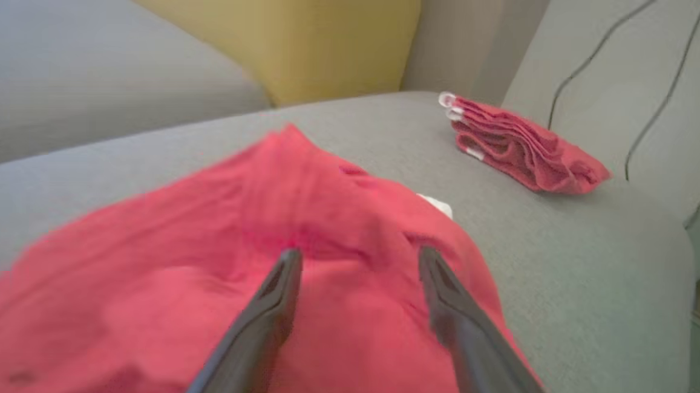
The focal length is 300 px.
Centring the cushion at 588,254 horizontally in the photo means moving it to the left.
To be horizontally centred in the photo, the red cloth at 518,147 would need to move left.
